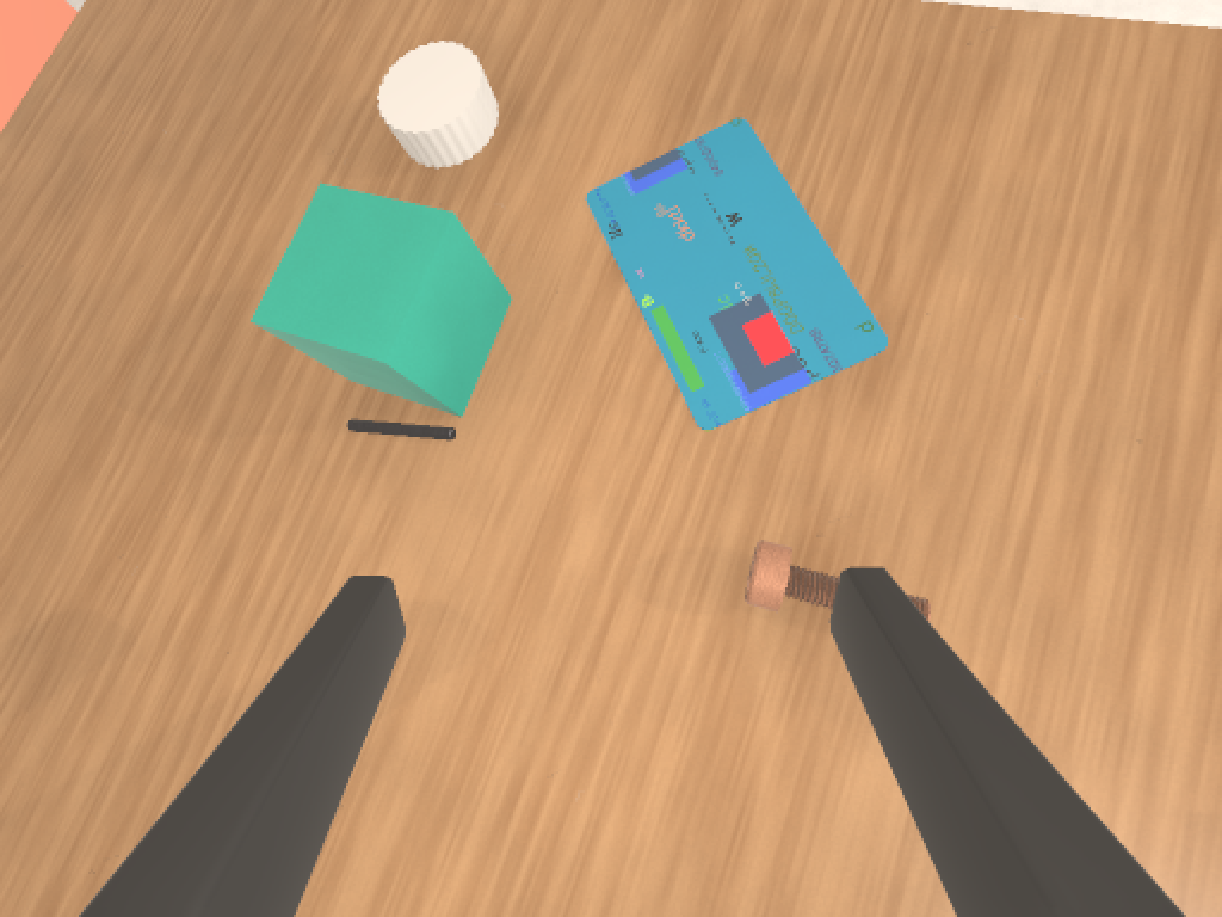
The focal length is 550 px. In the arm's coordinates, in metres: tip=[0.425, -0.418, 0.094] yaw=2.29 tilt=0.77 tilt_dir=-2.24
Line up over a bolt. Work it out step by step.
Bolt: at (795, 581)
Going straight down, the gripper lands at: (650, 599)
Gap right in the image ≈ 0.034 m
Gap up in the image ≈ 0.004 m
Image right, in the arm's axes = (cos(yaw), sin(yaw)) = (cos(2.29), sin(2.29)) = (-0.659, 0.752)
Image up, in the arm's axes = (-sin(yaw), cos(yaw)) = (-0.752, -0.659)
Move = gap right * image right + gap up * image up = 0.034 * (-0.659, 0.752) + 0.004 * (-0.752, -0.659) = (-0.025, 0.023) m
Target = tip + move = (0.425, -0.418) + (-0.025, 0.023) = (0.400, -0.395) m
Length of the move = sqrt((-0.025)^2 + 0.023^2) = 0.034 m
Lined up to begin with (within 0.02 m)? 0.034 >= 0.02, so no
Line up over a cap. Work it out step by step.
Cap: at (440, 103)
Going straight down, the gripper lands at: (650, 599)
Gap right in the image ≈ -0.060 m
Gap up in the image ≈ 0.152 m
Image right, in the arm's axes = (cos(yaw), sin(yaw)) = (cos(2.29), sin(2.29)) = (-0.659, 0.752)
Image up, in the arm's axes = (-sin(yaw), cos(yaw)) = (-0.752, -0.659)
Move = gap right * image right + gap up * image up = -0.060 * (-0.659, 0.752) + 0.152 * (-0.752, -0.659) = (-0.075, -0.145) m
Target = tip + move = (0.425, -0.418) + (-0.075, -0.145) = (0.350, -0.563) m
Length of the move = sqrt((-0.075)^2 + (-0.145)^2) = 0.163 m
Lined up to begin with (within 0.02 m)? 0.163 >= 0.02, so no
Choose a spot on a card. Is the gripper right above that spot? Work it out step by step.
Card: at (731, 275)
Going straight down, the gripper lands at: (650, 599)
Gap right in the image ≈ 0.026 m
Gap up in the image ≈ 0.089 m
Image right, in the arm's axes = (cos(yaw), sin(yaw)) = (cos(2.29), sin(2.29)) = (-0.659, 0.752)
Image up, in the arm's axes = (-sin(yaw), cos(yaw)) = (-0.752, -0.659)
Move = gap right * image right + gap up * image up = 0.026 * (-0.659, 0.752) + 0.089 * (-0.752, -0.659) = (-0.084, -0.039) m
Target = tip + move = (0.425, -0.418) + (-0.084, -0.039) = (0.341, -0.457) m
Length of the move = sqrt((-0.084)^2 + (-0.039)^2) = 0.093 m
Lined up (within 0.02 m)? 0.093 >= 0.02, so no
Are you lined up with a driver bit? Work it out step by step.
Driver bit: at (402, 428)
Going straight down, the gripper lands at: (650, 599)
Gap right in the image ≈ -0.071 m
Gap up in the image ≈ 0.050 m
Image right, in the arm's axes = (cos(yaw), sin(yaw)) = (cos(2.29), sin(2.29)) = (-0.659, 0.752)
Image up, in the arm's axes = (-sin(yaw), cos(yaw)) = (-0.752, -0.659)
Move = gap right * image right + gap up * image up = -0.071 * (-0.659, 0.752) + 0.050 * (-0.752, -0.659) = (0.009, -0.086) m
Target = tip + move = (0.425, -0.418) + (0.009, -0.086) = (0.434, -0.504) m
Length of the move = sqrt(0.009^2 + (-0.086)^2) = 0.086 m
Lined up (within 0.02 m)? 0.086 >= 0.02, so no
